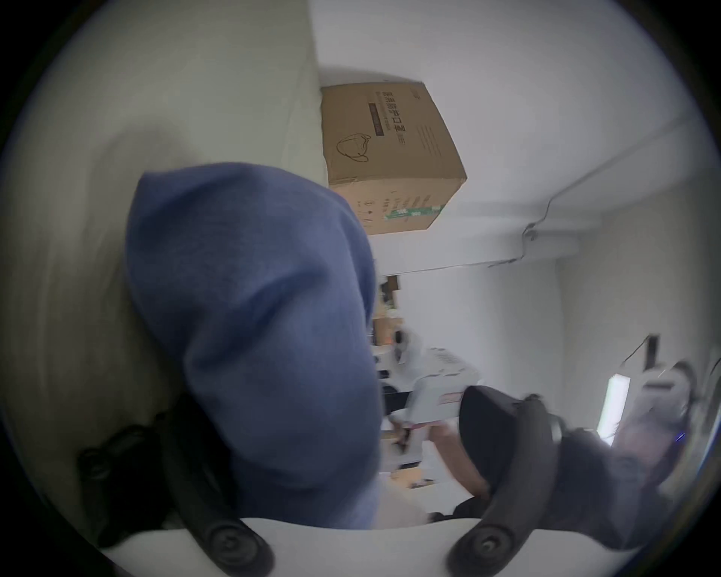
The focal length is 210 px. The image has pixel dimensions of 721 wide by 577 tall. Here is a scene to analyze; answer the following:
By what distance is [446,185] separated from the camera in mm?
703

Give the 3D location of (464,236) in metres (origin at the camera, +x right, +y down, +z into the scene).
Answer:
(1.592, -0.823, 2.984)

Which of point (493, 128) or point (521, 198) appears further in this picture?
point (521, 198)

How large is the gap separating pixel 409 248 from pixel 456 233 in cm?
76.9

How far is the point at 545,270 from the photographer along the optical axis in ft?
9.586

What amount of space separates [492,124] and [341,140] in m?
1.146

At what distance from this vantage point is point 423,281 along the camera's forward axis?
9.964 feet

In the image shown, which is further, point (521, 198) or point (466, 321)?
point (466, 321)

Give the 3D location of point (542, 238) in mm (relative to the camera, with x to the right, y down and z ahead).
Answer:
(3110, -874, 2717)

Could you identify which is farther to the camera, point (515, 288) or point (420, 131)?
point (515, 288)

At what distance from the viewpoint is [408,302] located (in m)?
3.021

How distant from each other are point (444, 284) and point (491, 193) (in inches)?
57.80

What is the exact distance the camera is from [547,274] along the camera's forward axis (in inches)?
114.73

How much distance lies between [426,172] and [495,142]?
46.52 inches

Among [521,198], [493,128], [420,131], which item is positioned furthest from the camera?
[521,198]

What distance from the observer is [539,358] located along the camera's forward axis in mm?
2810

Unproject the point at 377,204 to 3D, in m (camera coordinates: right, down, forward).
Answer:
(0.069, -0.346, 0.828)

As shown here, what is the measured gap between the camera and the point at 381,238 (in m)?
3.007

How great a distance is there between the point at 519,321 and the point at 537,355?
2.642ft

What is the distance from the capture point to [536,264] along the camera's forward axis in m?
2.946

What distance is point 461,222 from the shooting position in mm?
2675

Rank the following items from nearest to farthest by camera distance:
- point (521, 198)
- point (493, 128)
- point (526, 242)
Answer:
1. point (493, 128)
2. point (521, 198)
3. point (526, 242)

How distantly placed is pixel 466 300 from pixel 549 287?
186.0 centimetres
